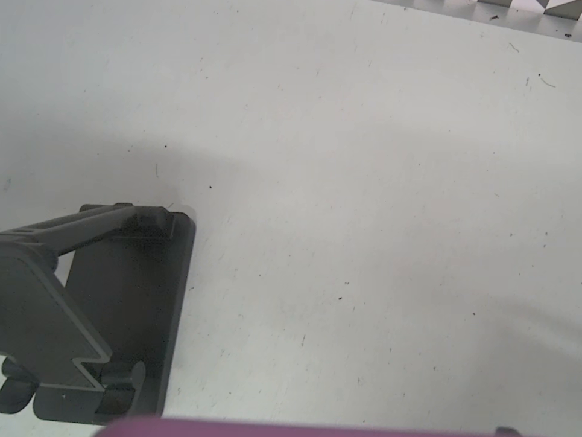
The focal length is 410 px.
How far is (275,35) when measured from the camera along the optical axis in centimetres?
30.9

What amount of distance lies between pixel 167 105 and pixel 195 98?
0.021m

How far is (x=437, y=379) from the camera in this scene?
201mm

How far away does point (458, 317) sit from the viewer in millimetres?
211

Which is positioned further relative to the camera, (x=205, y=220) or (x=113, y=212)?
(x=205, y=220)

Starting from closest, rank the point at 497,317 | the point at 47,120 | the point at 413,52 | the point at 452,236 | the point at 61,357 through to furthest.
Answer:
the point at 61,357 < the point at 497,317 < the point at 452,236 < the point at 413,52 < the point at 47,120

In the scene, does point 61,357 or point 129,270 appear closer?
point 61,357

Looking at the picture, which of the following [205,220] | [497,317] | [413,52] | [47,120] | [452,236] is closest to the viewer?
[497,317]

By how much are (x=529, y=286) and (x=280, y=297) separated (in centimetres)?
13.6

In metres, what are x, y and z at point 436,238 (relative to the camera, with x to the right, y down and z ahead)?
(0.086, 0.011, 0.230)

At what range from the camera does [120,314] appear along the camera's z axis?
0.232 meters

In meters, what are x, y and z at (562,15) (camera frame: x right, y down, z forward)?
(0.198, -0.138, 0.285)

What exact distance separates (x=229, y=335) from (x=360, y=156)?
13.1cm

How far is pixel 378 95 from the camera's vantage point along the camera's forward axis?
0.274m

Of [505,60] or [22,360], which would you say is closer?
[22,360]

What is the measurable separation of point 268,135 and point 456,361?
0.172 m

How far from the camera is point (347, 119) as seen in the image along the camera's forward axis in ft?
0.888

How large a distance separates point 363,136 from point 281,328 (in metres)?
0.127

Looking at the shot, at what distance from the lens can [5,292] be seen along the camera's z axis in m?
0.151

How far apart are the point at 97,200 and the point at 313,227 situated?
145 millimetres

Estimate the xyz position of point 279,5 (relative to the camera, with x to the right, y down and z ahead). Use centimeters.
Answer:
(-0.7, -15.6, 32.2)

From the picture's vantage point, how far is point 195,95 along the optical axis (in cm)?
29.7

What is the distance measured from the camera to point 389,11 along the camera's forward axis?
0.989ft
